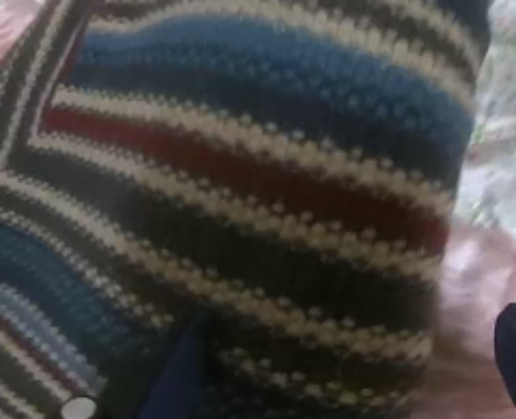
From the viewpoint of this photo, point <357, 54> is 11.7 centimeters away.
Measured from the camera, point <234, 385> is 12.3 centimeters away.
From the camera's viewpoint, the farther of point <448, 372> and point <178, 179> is point <448, 372>.
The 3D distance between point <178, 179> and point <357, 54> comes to 6.0 centimeters.
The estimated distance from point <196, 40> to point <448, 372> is 14.2 centimeters.
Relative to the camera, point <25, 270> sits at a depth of 18.5 centimeters.
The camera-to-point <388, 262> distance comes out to 11.8 centimeters.
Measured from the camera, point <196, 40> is 14.4 centimeters away.
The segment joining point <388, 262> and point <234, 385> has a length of 5.2 centimeters.
